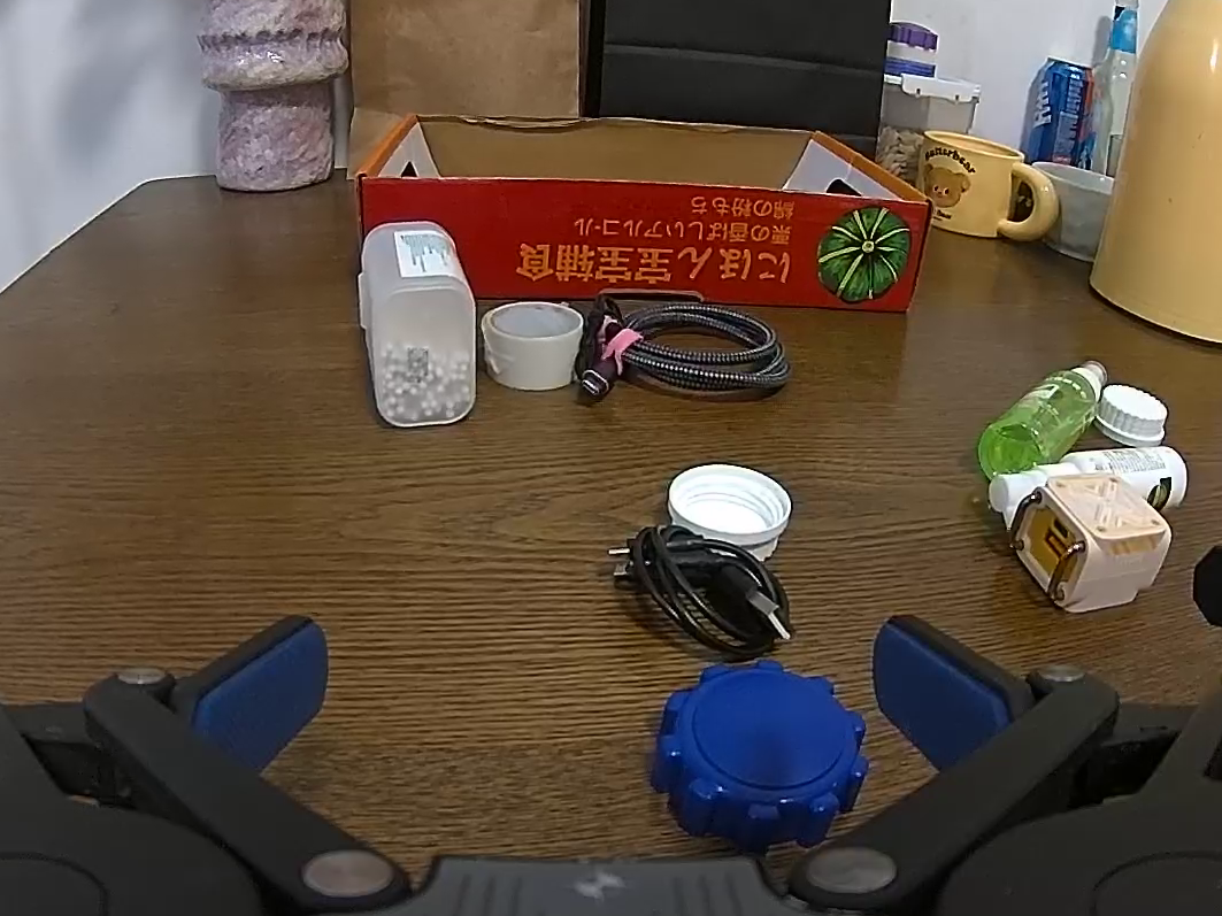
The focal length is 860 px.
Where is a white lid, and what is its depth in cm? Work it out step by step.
Pixel: (729, 508)
Edges: (670, 481), (787, 526)
Span in pixels = √((787 − 670)² + (526 − 481)²) = 125 px
Physical span ≈ 4.3 cm
Distance from the camera = focal length × physical span / span in pixels = 860 × 4.3 / 125 = 29.6 cm
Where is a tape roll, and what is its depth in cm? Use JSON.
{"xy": [533, 344], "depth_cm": 37.3}
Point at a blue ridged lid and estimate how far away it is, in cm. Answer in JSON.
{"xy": [761, 752], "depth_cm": 19.0}
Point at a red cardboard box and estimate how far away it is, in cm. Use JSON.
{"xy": [640, 255], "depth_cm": 46.8}
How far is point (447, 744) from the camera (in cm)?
20.9
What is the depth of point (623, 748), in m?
0.211
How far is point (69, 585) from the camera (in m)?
0.243
